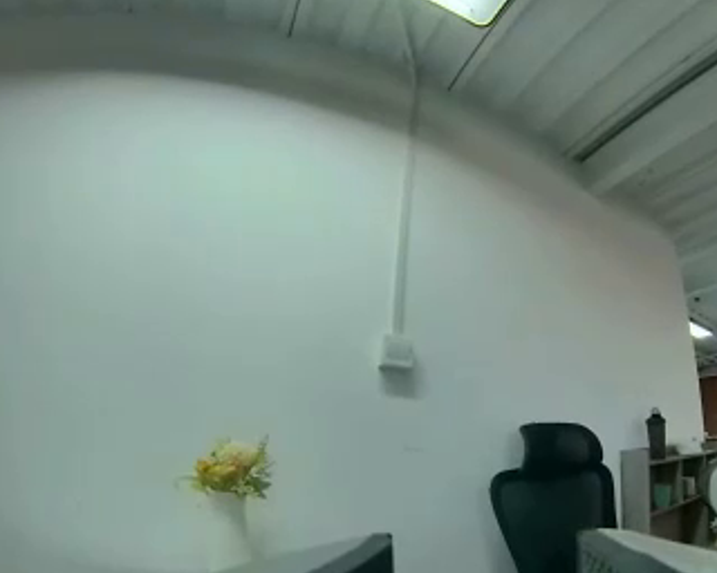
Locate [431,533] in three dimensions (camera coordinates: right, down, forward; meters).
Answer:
(0.154, 0.666, 0.749)

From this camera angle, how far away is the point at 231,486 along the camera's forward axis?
1.918 feet

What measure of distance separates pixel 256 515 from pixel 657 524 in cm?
157.5

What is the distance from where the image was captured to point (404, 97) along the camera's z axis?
4.681 ft

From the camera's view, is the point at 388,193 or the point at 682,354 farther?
the point at 682,354

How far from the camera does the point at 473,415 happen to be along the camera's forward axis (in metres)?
0.93

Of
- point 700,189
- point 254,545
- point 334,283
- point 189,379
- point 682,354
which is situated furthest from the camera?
point 700,189

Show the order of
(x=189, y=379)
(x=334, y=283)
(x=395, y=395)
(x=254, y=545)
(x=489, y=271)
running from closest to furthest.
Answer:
(x=254, y=545), (x=189, y=379), (x=395, y=395), (x=334, y=283), (x=489, y=271)

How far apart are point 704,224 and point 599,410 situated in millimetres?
2068

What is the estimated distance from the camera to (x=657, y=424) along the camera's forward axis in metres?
0.97

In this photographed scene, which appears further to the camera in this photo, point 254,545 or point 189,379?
point 189,379

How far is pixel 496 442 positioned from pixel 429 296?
512mm

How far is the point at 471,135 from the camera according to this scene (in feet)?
4.78

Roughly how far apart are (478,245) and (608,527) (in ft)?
3.67

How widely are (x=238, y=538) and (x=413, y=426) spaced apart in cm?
51.5

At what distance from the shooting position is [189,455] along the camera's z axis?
742mm

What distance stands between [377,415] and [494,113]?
1.55 m

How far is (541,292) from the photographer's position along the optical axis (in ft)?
3.94

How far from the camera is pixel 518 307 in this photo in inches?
44.82

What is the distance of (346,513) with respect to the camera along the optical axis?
0.74m

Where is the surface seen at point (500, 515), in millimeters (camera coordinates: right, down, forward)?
(342, 608, 701)

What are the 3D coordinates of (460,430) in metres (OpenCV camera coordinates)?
(0.280, 0.419, 0.894)

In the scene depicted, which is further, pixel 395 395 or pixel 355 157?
pixel 355 157
